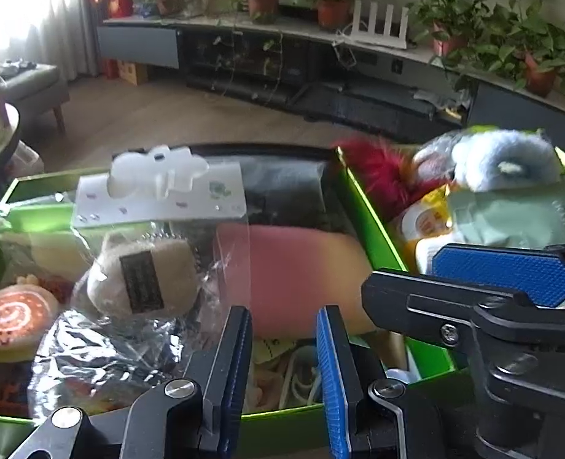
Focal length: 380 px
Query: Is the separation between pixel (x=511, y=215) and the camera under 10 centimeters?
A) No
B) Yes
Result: A
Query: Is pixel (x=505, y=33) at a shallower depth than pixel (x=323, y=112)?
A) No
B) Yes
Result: B
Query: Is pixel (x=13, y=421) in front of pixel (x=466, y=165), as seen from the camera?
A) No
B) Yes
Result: B
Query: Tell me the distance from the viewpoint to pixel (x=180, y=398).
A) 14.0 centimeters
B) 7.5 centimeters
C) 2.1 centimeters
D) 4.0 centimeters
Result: B
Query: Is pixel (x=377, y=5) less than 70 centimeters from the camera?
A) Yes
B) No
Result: B
